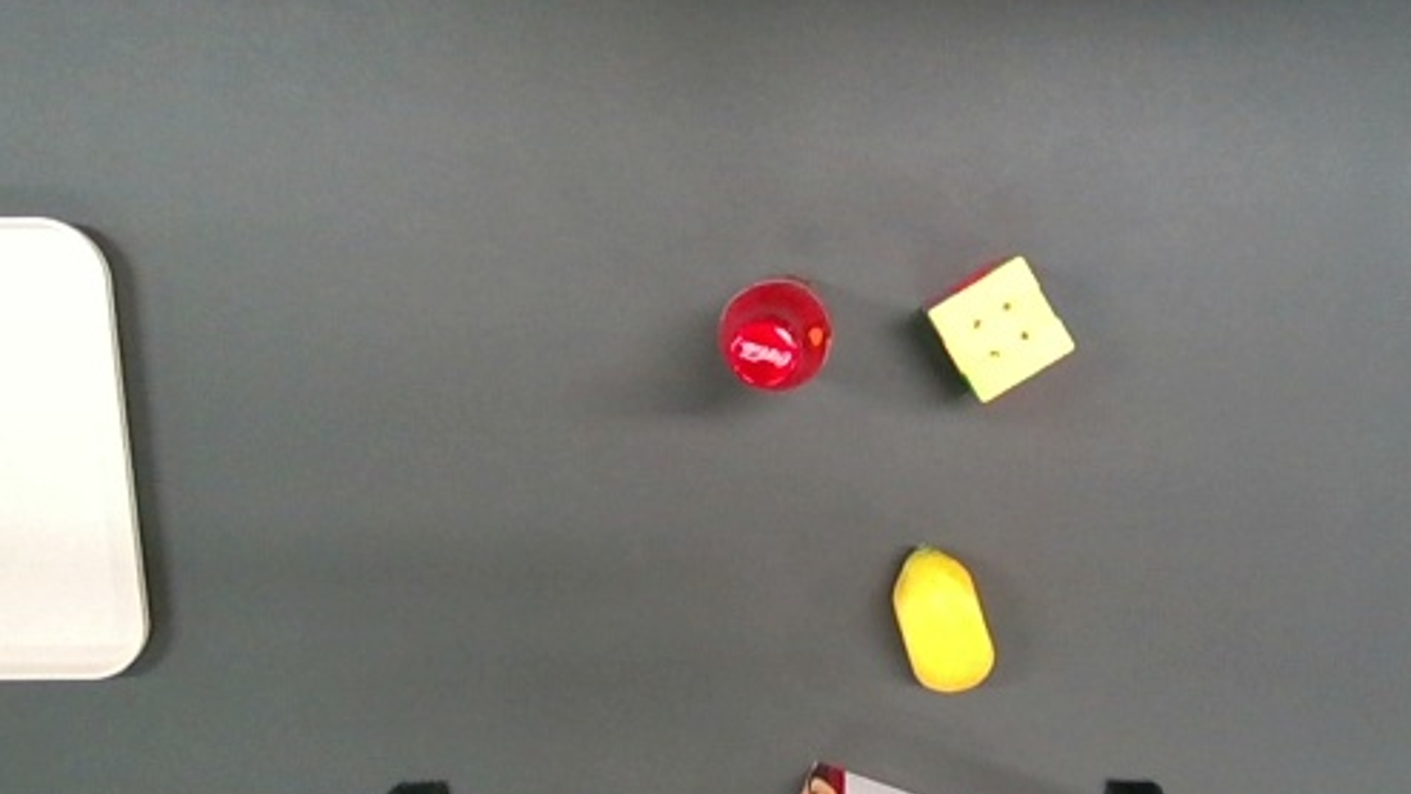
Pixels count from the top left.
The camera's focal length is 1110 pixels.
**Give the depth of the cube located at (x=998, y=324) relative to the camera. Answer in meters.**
It's about 0.566 meters away.

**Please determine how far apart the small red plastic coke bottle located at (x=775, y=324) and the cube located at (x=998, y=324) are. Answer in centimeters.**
Straight line: 15.8 centimeters.

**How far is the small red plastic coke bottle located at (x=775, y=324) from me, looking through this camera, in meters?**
It's 0.451 meters away.

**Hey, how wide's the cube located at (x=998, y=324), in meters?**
Roughly 0.057 meters.

